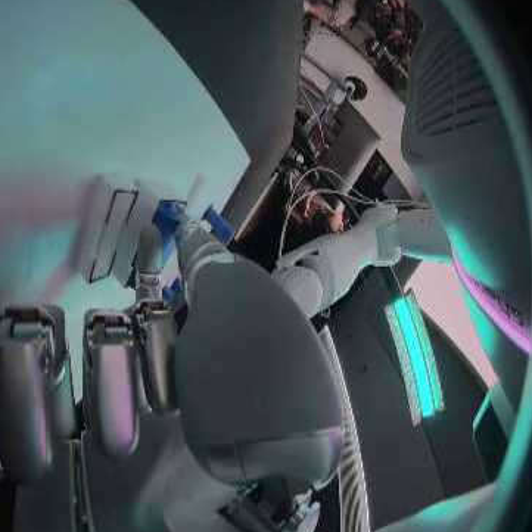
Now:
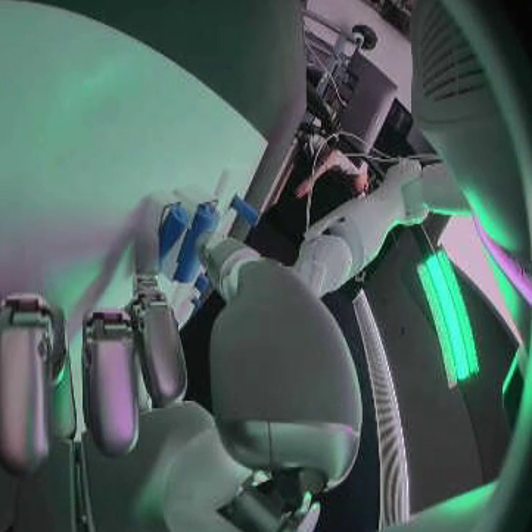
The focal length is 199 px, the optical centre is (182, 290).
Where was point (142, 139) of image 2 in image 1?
[108, 104]
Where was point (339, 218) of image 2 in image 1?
[313, 251]
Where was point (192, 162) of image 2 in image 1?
[166, 154]
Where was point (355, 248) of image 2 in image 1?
[327, 282]
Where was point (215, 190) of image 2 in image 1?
[188, 194]
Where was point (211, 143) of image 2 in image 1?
[190, 140]
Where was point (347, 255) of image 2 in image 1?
[318, 288]
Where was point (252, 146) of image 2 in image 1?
[235, 160]
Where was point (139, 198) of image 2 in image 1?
[97, 176]
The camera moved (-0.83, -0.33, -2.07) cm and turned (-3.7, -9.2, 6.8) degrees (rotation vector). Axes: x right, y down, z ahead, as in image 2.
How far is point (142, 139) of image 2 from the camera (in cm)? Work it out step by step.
Match in image 1: (108, 104)
Lens distortion: too large to triangulate
Depth ≈ 9.0 cm
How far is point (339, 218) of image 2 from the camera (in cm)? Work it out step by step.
Match in image 1: (313, 251)
Lens distortion: too large to triangulate
Depth ≈ 31.8 cm
